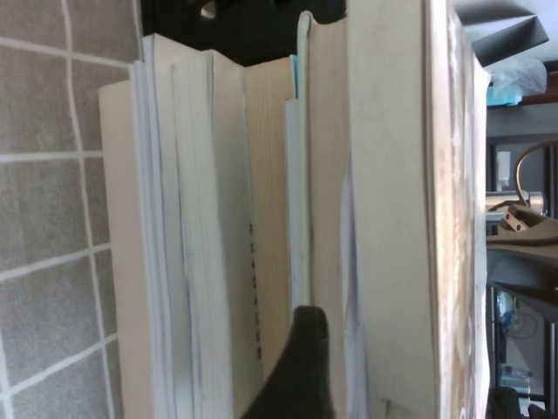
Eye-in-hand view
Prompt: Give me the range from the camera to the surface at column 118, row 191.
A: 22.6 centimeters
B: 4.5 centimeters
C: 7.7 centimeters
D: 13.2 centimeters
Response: A

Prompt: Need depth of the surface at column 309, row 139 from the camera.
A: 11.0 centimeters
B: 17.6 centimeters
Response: B

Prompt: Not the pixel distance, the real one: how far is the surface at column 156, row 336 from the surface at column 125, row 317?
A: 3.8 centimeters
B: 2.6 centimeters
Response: A

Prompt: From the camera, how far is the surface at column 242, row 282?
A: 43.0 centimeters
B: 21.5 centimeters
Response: B

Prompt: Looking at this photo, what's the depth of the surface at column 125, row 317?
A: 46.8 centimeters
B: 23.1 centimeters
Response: B

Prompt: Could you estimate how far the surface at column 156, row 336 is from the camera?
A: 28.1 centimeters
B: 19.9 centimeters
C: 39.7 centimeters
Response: B

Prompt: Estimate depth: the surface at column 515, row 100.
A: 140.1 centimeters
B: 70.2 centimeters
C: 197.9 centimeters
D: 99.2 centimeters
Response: C

